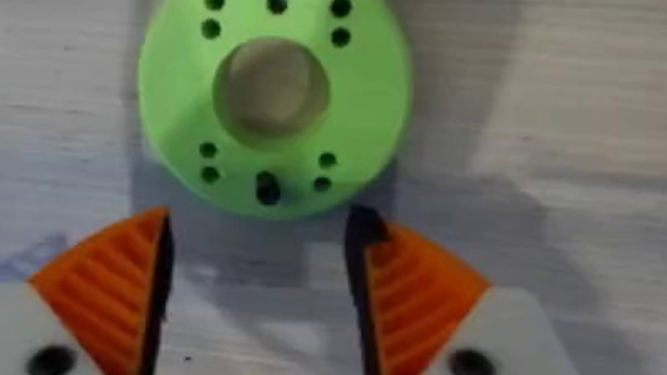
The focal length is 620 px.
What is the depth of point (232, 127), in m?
0.208
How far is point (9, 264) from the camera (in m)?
0.258
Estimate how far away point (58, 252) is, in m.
0.253
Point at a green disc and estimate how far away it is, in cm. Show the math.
Position in the image: (276, 168)
Endpoints: (139, 82), (409, 82)
Span in pixels = 409 - 139 = 270 px
Actual span ≈ 8.6 cm
Depth = focal length · actual span / span in pixels = 620 · 8.6 / 270 = 19.7 cm
